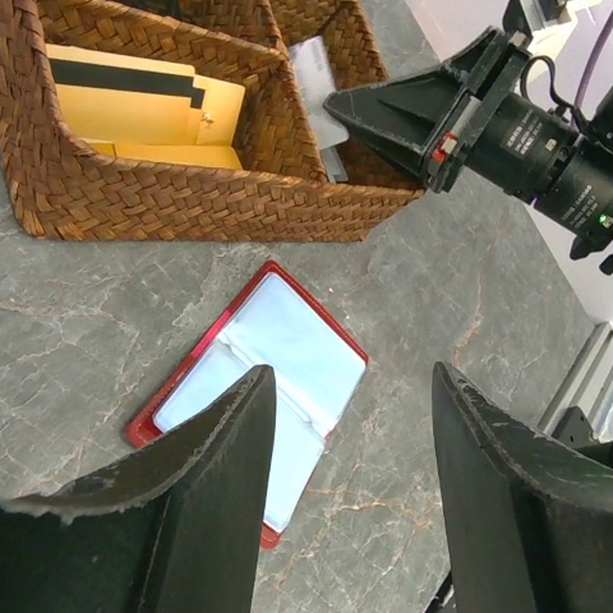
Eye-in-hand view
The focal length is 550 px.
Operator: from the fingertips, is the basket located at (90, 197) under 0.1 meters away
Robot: No.
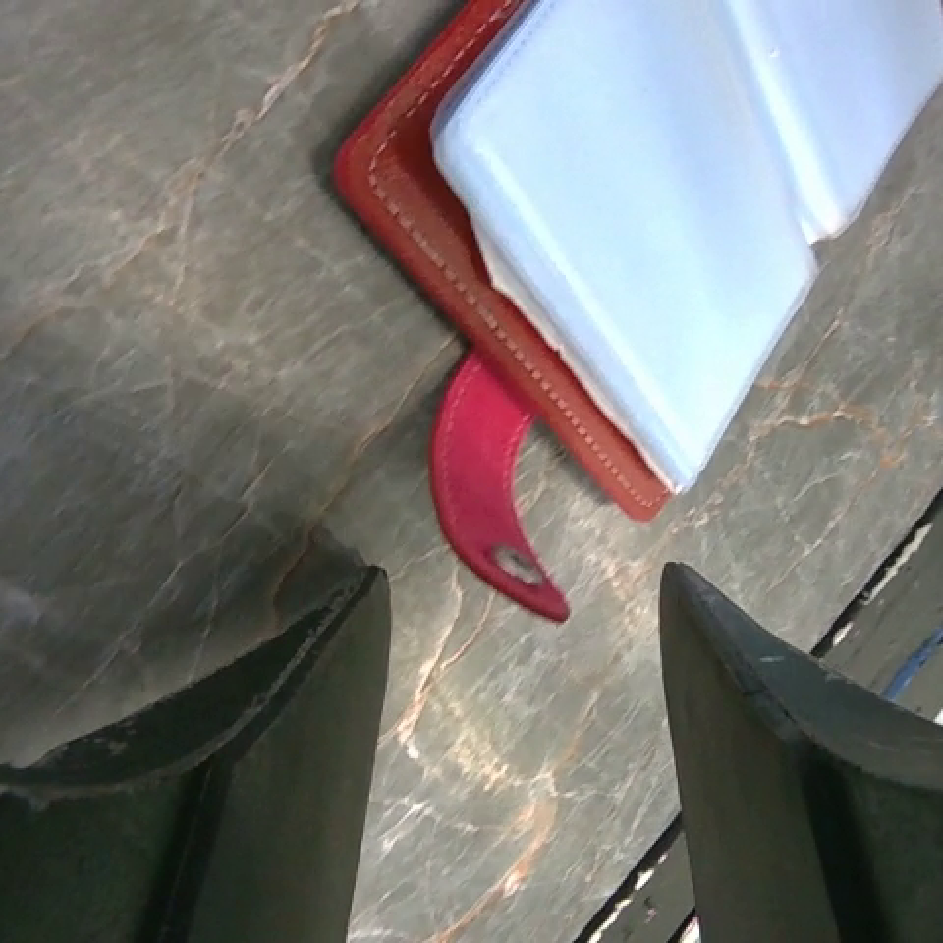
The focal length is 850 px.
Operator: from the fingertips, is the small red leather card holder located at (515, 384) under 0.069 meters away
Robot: Yes.
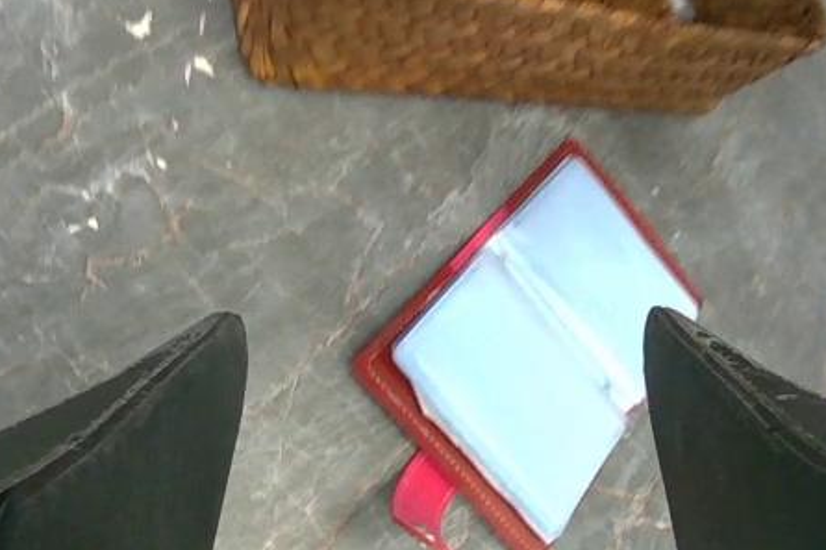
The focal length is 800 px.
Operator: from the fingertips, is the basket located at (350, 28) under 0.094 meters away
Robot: No.
